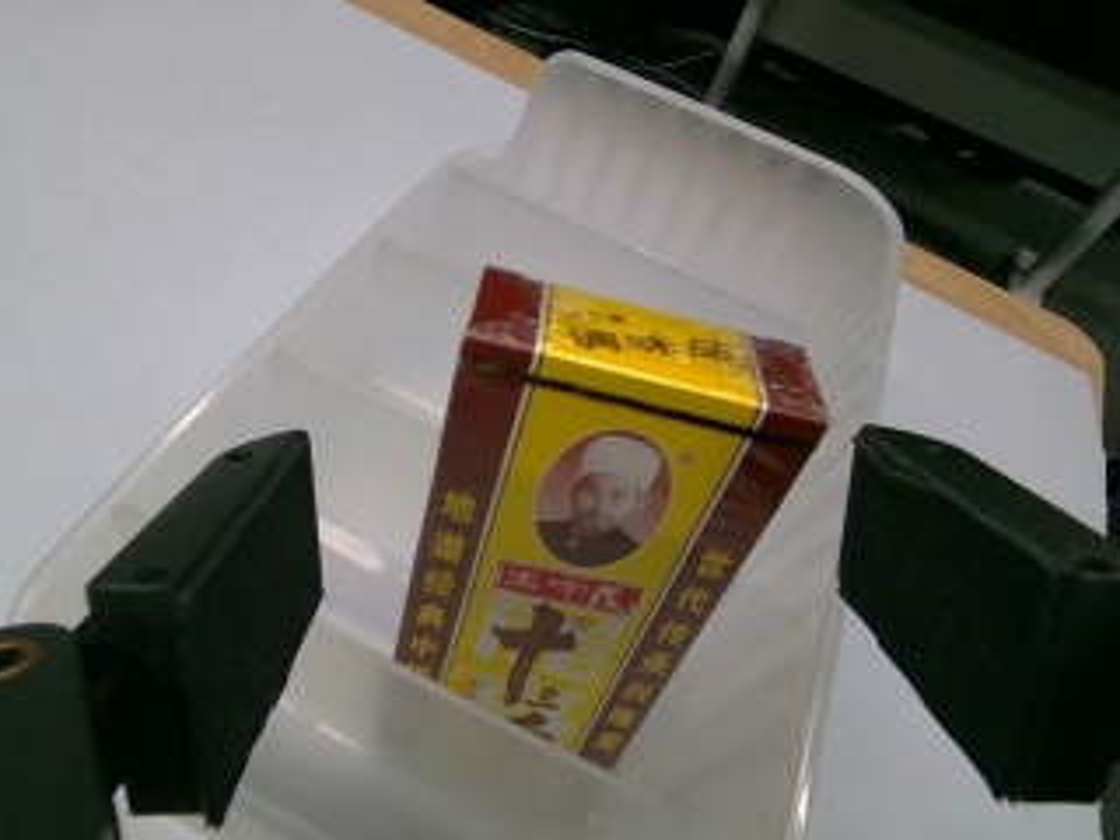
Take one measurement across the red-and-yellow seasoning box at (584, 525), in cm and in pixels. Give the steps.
Real span ≈ 5.7 cm
Opposite edges: (432, 487), (737, 565)
Span in the image = √((737 - 432)² + (565 - 487)²) = 315 px
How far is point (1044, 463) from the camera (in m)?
0.319
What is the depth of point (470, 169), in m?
0.248
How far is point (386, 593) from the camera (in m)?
0.223
